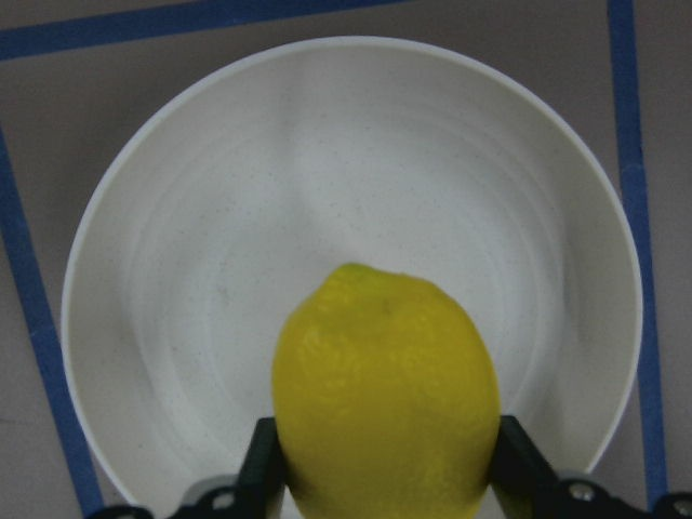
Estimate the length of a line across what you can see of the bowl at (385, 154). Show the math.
Real size: about 18.8 cm
Edge pixels: (63, 296), (630, 235)
Size in pixels = sqrt((630 - 63)^2 + (296 - 235)^2) = 570 px
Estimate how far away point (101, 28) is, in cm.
17.4
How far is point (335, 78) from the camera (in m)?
0.168
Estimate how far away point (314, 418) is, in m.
0.127
